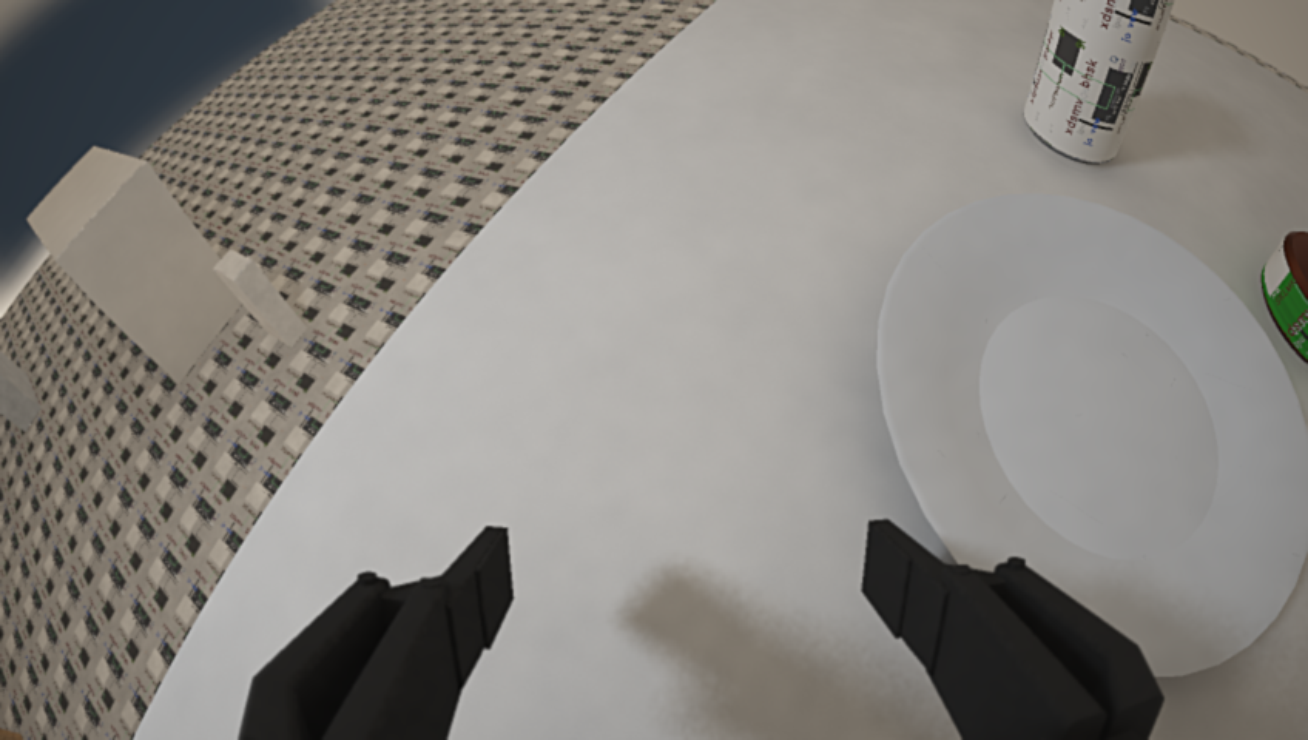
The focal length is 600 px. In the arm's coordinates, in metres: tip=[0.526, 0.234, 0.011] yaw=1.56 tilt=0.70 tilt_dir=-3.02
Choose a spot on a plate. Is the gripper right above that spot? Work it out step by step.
Plate: at (1098, 421)
Where the gripper would land, going straight down: (696, 590)
Error right in the picture ≈ 0.163 m
Error up in the picture ≈ 0.046 m
Picture right, in the arm's axes = (cos(yaw), sin(yaw)) = (cos(1.56), sin(1.56)) = (0.011, 1.000)
Picture up, in the arm's axes = (-sin(yaw), cos(yaw)) = (-1.000, 0.011)
Move = error right × picture right + error up × picture up = 0.163 × (0.011, 1.000) + 0.046 × (-1.000, 0.011) = (-0.044, 0.164) m
New position = tip + move = (0.526, 0.234) + (-0.044, 0.164) = (0.482, 0.398) m
Distance to move = √((-0.044)² + 0.164²) = 0.170 m
Lined up (within 0.02 m)? 0.170 ≥ 0.02, so no
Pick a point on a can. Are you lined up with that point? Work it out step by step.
Can: at (1092, 74)
Where the gripper would land, going straight down: (696, 590)
Error right in the picture ≈ 0.230 m
Error up in the picture ≈ 0.216 m
Picture right, in the arm's axes = (cos(yaw), sin(yaw)) = (cos(1.56), sin(1.56)) = (0.011, 1.000)
Picture up, in the arm's axes = (-sin(yaw), cos(yaw)) = (-1.000, 0.011)
Move = error right × picture right + error up × picture up = 0.230 × (0.011, 1.000) + 0.216 × (-1.000, 0.011) = (-0.213, 0.232) m
New position = tip + move = (0.526, 0.234) + (-0.213, 0.232) = (0.313, 0.466) m
Distance to move = √((-0.213)² + 0.232²) = 0.315 m
Lined up (within 0.02 m)? 0.315 ≥ 0.02, so no
